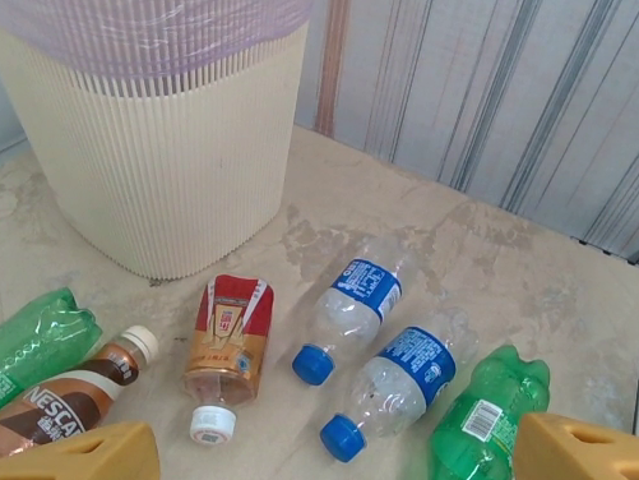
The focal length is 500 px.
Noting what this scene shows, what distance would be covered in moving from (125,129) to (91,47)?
6.0 cm

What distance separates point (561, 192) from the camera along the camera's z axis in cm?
63.7

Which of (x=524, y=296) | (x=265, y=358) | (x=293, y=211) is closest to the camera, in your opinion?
(x=265, y=358)

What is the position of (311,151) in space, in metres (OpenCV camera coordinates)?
(-0.010, -0.117, 0.663)

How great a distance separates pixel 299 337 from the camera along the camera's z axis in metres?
0.449

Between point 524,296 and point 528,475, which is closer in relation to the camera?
point 528,475

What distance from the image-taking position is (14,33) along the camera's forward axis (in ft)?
1.072

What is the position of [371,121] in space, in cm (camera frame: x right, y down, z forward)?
(7.6, -17.0, 72.5)

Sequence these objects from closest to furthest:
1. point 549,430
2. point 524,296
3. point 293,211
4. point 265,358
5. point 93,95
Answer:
point 549,430
point 93,95
point 265,358
point 524,296
point 293,211

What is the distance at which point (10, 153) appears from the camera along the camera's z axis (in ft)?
2.008

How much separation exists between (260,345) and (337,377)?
0.256 ft

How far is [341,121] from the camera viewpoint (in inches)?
29.62

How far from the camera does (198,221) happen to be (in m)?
0.445

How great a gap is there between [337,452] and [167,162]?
0.248 meters

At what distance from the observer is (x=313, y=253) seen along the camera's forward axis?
527 millimetres

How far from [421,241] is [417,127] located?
0.207 m

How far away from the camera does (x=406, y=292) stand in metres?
0.500

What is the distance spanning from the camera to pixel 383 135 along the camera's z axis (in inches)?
28.61

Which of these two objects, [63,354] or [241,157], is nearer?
[63,354]

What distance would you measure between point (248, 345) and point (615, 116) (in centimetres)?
48.2

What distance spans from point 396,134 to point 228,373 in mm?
470

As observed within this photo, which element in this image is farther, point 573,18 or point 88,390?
point 573,18

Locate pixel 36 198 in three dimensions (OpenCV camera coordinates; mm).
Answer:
(-307, -45, 543)
